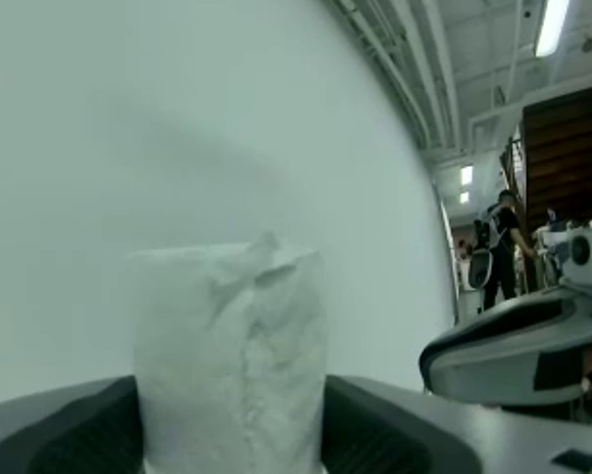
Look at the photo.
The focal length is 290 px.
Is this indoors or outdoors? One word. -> Indoors
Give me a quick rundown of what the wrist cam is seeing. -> A crumpled white sheet or wrapper sits between two dark gripper fingers, right up against a big blank pale surface. On the right there's an indoor space with pipes and lights on the ceiling, some white and dark equipment, and a person in dark clothes standing further back.
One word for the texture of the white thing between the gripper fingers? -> Wrinkled
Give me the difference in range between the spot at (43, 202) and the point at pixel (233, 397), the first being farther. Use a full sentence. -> The depth of the spot at (43, 202) exceeds that of the point at pixel (233, 397) by 8.6 centimeters.
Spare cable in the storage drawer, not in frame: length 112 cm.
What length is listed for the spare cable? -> The spare cable is listed as 112 cm long.
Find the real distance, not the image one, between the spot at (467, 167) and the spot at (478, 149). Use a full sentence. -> The actual distance between the spot at (467, 167) and the spot at (478, 149) is close to 70.7 centimeters.
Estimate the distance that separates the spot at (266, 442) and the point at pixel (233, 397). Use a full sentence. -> Measured point to point, the spot at (266, 442) and the point at pixel (233, 397) are 1.8 centimeters apart.
